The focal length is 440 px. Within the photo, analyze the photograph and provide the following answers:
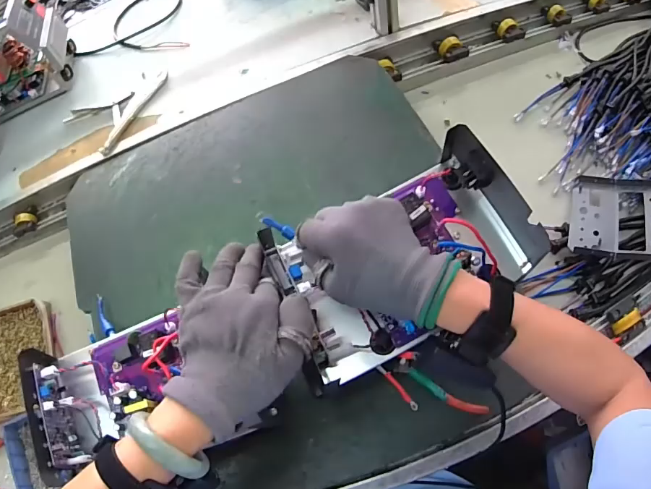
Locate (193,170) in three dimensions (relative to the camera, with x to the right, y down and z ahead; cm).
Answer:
(-20.4, -11.5, 66.1)

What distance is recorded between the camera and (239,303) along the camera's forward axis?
32.8 cm

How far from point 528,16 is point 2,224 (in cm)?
117.6

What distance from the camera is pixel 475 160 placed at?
40.1 cm

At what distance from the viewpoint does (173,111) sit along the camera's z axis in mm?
721

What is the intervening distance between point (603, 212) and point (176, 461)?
2.227 feet

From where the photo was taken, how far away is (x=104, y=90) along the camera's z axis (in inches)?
30.30

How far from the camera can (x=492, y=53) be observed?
2.484 ft

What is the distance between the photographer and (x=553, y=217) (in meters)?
0.64

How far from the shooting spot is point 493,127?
2.377 ft

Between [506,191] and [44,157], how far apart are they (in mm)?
804

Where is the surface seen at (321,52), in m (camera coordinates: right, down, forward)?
(0.005, -0.334, 0.730)

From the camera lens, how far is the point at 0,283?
2.325 ft

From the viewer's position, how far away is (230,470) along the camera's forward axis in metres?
0.49

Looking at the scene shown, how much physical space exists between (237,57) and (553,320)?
69.0cm

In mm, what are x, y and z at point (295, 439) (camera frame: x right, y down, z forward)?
(-26, 233, 493)

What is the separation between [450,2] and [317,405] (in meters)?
0.73

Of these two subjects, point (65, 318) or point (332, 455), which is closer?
point (332, 455)

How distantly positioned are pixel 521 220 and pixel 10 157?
0.92m
